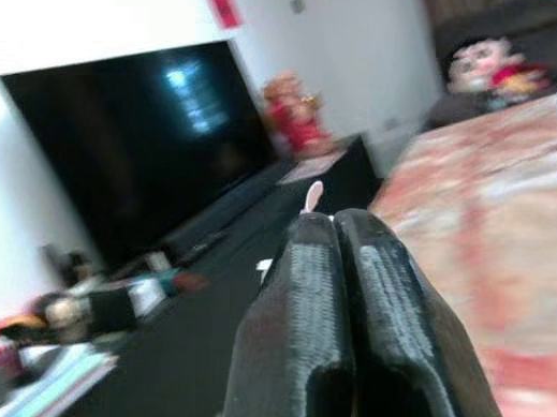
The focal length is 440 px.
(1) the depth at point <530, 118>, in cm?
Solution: 76.1 centimeters
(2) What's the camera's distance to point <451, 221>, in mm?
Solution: 488 millimeters
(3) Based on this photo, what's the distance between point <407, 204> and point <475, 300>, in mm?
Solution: 260 millimeters
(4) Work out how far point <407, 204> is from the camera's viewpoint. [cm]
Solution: 58.9 centimeters
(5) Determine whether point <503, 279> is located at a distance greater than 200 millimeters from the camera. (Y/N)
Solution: Y
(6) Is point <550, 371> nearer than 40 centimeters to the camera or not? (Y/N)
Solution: Y
